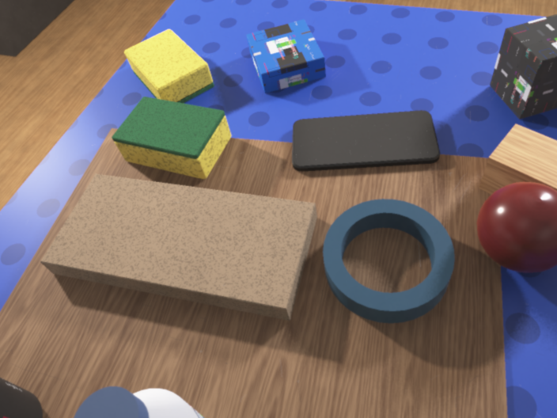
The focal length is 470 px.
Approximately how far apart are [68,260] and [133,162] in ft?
0.449

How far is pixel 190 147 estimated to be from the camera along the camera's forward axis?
466 mm

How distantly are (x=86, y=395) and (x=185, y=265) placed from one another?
0.125 m

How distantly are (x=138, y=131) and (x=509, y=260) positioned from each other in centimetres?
37.1

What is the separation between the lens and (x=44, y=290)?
1.436 feet

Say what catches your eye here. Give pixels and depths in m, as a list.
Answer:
- phone (364, 141): 0.479 m
- ball (527, 227): 0.334 m
- box (286, 55): 0.551 m

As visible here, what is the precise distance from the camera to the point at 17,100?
1735mm

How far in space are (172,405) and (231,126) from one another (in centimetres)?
35.2

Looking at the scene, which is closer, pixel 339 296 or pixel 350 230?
pixel 339 296

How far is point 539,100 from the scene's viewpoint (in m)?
0.465

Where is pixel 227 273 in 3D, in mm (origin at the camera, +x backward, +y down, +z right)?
(-393, 54, -43)

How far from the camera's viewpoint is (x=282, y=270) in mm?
388

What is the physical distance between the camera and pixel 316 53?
1.789ft

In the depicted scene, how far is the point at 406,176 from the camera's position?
456mm

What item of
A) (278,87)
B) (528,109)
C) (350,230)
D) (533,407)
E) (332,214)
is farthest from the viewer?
(278,87)

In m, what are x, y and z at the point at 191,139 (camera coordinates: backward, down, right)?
(-0.472, -0.070, -0.087)

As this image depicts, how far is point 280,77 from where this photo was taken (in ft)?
1.793

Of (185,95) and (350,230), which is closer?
(350,230)
